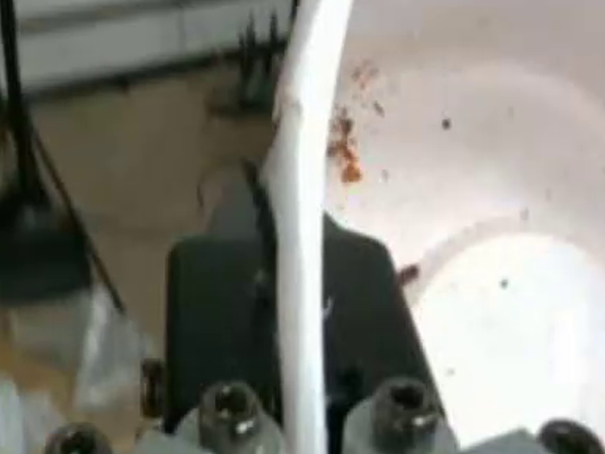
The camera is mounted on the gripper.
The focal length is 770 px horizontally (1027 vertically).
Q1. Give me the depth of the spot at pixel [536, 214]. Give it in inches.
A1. Estimated at 9.4 inches.

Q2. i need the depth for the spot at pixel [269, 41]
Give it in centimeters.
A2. That's 322.9 centimeters.

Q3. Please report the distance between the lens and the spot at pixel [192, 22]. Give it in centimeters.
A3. That's 307.5 centimeters.

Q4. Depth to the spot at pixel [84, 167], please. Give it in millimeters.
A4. 2590 millimeters.

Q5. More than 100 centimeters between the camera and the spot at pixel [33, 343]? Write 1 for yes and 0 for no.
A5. 1

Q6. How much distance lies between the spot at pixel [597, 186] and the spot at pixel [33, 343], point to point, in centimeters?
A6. Approximately 169.7 centimeters.

